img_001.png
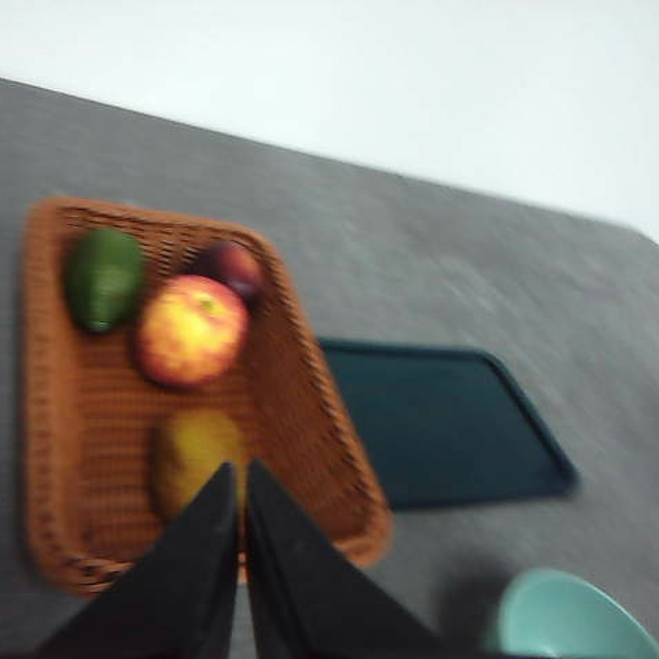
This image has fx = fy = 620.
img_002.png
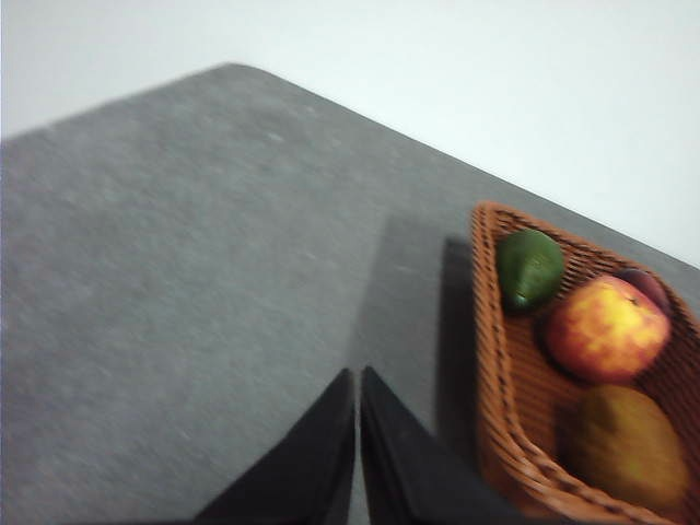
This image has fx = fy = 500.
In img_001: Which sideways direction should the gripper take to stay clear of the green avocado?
Right.
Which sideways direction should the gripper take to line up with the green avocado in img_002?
Right.
